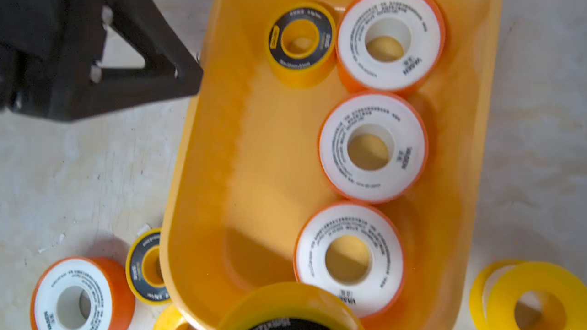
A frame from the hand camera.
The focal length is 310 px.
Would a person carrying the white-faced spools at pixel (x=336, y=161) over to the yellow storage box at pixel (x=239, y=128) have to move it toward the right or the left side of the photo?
left
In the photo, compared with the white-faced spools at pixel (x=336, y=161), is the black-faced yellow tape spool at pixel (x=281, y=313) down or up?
down
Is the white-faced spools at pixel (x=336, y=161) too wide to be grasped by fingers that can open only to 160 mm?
no
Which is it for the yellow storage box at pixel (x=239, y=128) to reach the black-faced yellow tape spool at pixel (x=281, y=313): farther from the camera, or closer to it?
closer
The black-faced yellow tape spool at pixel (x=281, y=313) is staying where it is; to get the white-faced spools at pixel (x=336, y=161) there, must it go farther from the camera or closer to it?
closer
